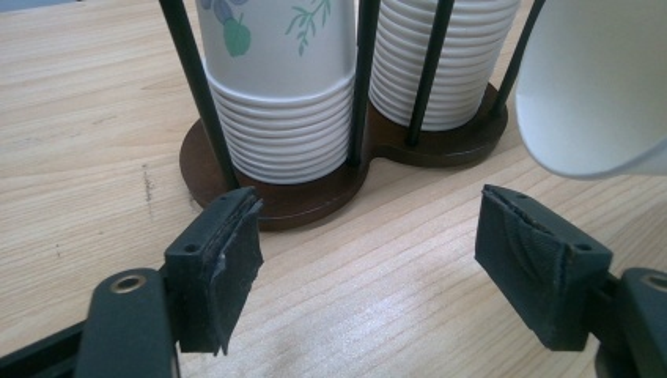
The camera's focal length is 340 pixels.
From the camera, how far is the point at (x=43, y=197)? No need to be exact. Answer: Its depth is about 0.18 m.
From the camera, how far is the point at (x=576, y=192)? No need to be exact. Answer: Its depth is about 0.19 m.
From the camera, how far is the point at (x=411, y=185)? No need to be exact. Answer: Its depth is about 0.19 m.
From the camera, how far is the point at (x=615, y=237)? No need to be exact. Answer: Its depth is about 0.18 m.
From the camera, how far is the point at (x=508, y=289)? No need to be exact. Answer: Its depth is about 0.09 m.
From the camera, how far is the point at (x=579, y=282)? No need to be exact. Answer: Its depth is about 0.07 m.
